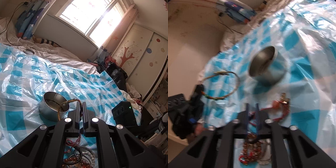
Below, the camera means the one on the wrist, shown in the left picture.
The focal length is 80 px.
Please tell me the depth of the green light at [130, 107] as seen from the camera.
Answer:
about 192 millimetres
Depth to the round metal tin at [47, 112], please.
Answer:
about 204 millimetres
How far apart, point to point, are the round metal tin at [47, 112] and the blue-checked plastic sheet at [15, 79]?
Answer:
about 176 millimetres
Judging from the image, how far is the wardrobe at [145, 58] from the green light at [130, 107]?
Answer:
about 1738 millimetres
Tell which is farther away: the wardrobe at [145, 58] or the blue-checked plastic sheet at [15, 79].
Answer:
the wardrobe
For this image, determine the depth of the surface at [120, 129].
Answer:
about 62 millimetres
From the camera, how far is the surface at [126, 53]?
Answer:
about 1584 millimetres
